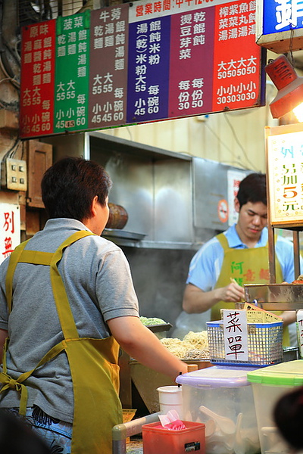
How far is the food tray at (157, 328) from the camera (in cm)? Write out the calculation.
Endpoints: (148, 328), (171, 325)
Real span ≈ 14.0 cm
Span in pixels = sqrt((171 - 148)^2 + (328 - 325)^2) = 23 px
Focal length ≈ 630 px
Distance = focal length * real span / span in pixels = 630 * 14.0 / 23 = 383.5 cm
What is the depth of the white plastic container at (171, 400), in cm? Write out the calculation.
Endpoints: (180, 386), (180, 419)
Real span ≈ 12.6 cm
Span in pixels = 419 - 386 = 33 px
Distance = focal length * real span / span in pixels = 630 * 12.6 / 33 = 240.5 cm
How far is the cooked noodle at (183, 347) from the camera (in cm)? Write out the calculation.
Endpoints: (161, 341), (208, 339)
Real span ≈ 25.8 cm
Span in pixels = sqrt((208 - 161)^2 + (341 - 339)^2) = 47 px
Distance = focal length * real span / span in pixels = 630 * 25.8 / 47 = 345.8 cm
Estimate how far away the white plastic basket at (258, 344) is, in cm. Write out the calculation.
Endpoints: (208, 343), (283, 345)
Real span ≈ 30.4 cm
Span in pixels = sqrt((283 - 208)^2 + (345 - 343)^2) = 75 px
Distance = focal length * real span / span in pixels = 630 * 30.4 / 75 = 255.4 cm
